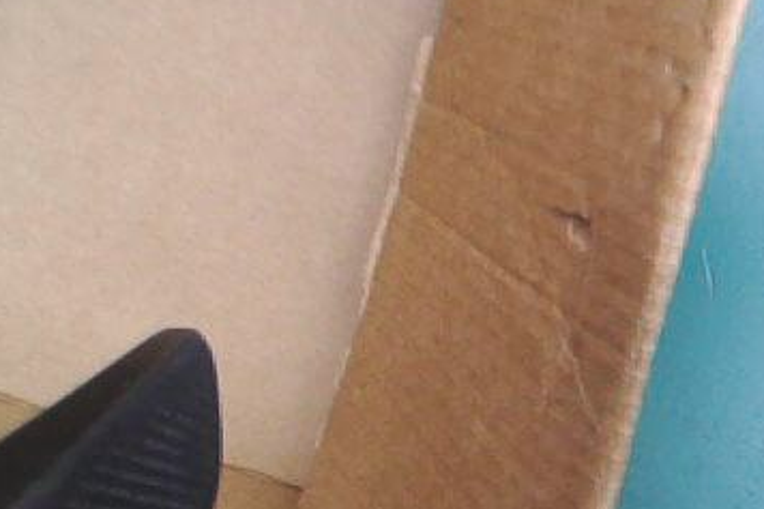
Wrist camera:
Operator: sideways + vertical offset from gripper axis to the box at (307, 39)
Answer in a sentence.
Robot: Shift 0.057 m left and 0.004 m up.
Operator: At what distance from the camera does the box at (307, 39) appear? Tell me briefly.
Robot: Roughly 0.255 m from the viewpoint.
